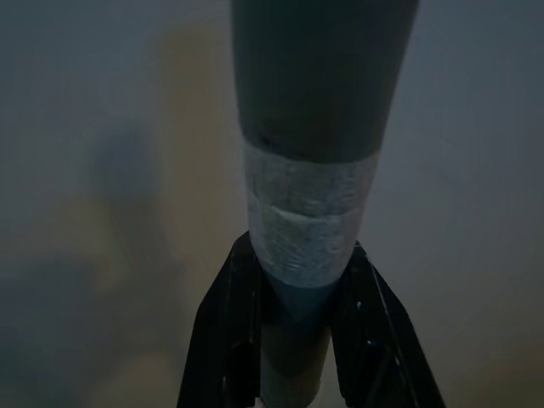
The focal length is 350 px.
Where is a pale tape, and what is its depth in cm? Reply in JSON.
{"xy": [309, 223], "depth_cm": 6.2}
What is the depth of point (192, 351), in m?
0.065
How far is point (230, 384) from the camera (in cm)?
6.3
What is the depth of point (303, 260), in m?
0.068
